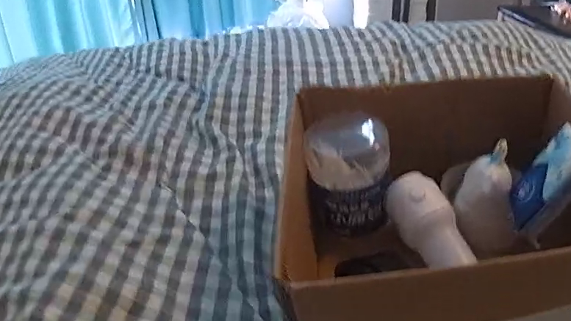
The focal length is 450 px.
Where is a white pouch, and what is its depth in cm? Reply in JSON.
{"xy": [483, 196], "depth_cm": 32.3}
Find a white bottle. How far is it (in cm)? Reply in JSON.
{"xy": [430, 218], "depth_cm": 31.0}
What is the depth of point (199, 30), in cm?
217.3
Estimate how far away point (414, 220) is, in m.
0.313
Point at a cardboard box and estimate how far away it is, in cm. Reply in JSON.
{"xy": [481, 283], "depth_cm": 20.9}
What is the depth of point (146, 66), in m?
0.583
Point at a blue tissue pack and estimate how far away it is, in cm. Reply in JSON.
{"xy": [555, 174], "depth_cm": 27.8}
